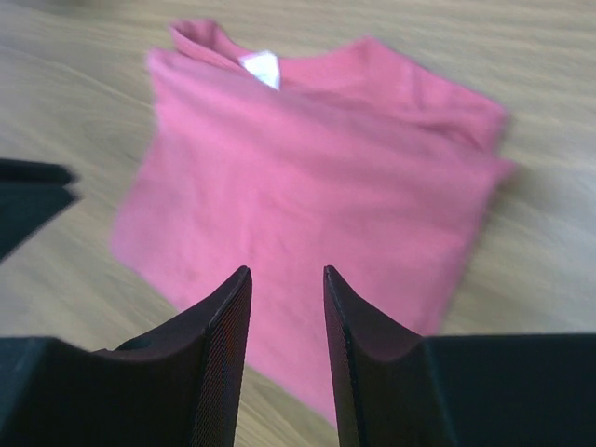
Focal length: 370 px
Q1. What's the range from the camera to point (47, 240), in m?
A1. 0.466

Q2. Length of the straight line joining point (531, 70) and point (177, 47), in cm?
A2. 26.1

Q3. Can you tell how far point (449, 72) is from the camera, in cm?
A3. 20.8

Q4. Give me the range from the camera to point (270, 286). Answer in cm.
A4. 26.1

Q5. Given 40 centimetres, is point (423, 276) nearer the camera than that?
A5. yep

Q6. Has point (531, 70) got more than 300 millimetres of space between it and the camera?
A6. nope

